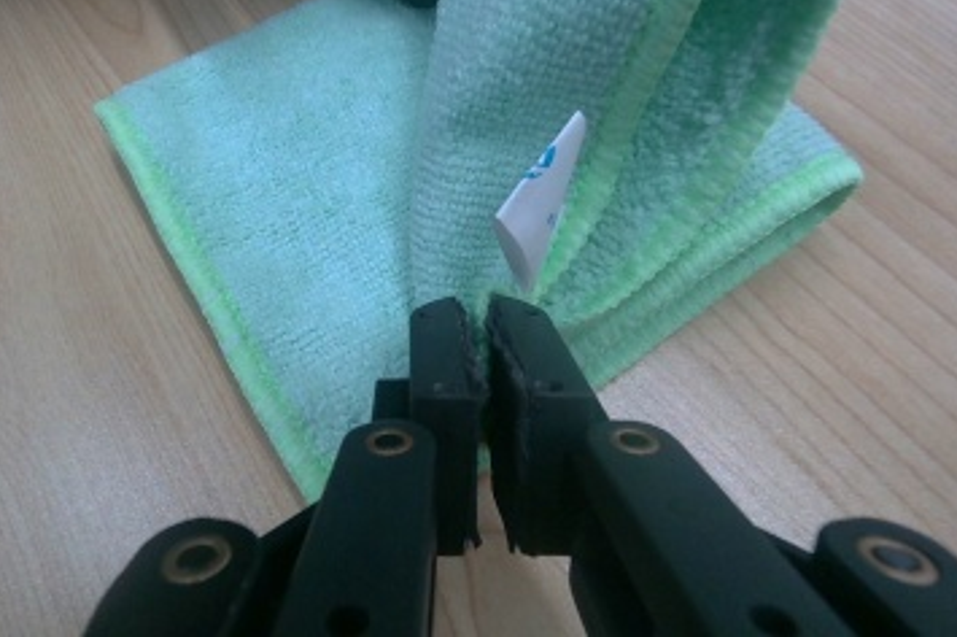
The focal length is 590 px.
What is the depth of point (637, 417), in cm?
11.6
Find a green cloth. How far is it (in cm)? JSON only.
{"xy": [330, 144], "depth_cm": 14.6}
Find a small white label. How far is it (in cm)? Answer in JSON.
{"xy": [529, 214], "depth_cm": 9.6}
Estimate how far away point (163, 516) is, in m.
0.117
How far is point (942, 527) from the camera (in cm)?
10.4
